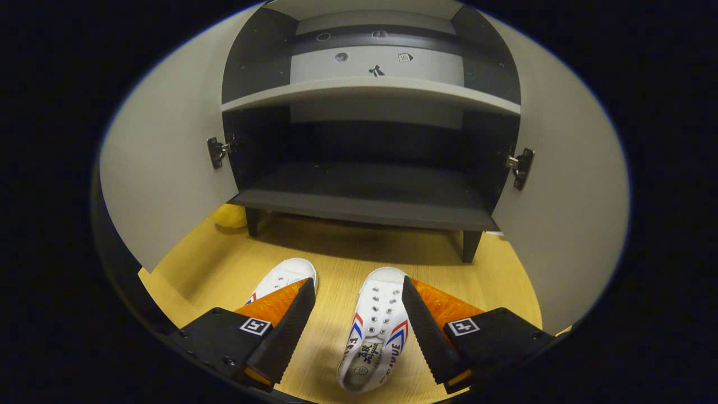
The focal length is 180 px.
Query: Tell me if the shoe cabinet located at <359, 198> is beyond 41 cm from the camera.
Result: Nope.
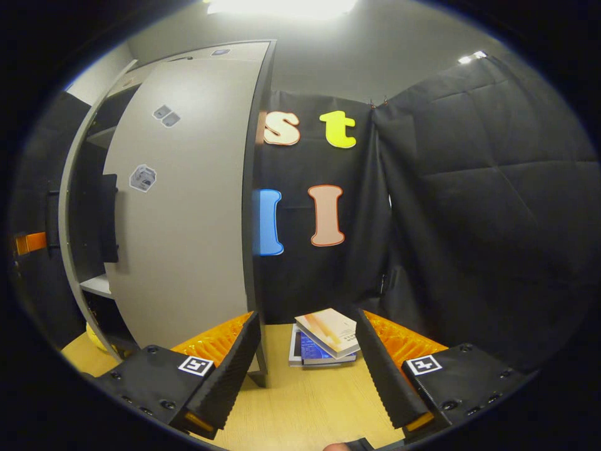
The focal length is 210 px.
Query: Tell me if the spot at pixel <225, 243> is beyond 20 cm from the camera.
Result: Yep.
